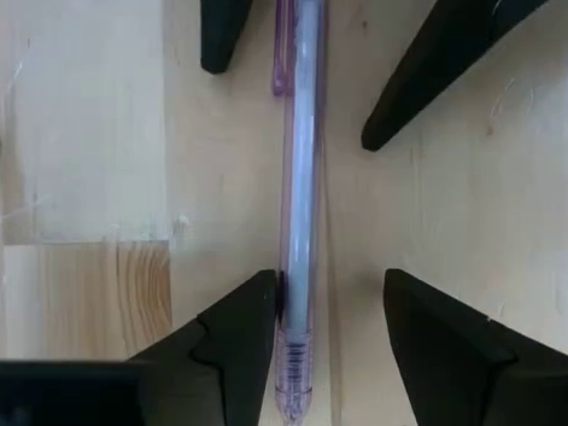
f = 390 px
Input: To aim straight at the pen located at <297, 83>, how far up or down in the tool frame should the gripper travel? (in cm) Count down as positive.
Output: -5.4
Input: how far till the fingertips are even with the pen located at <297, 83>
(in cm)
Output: 1.8
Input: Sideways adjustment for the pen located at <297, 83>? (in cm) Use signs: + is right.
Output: -1.0
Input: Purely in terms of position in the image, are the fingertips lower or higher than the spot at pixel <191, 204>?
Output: lower
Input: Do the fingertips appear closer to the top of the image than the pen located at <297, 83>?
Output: no
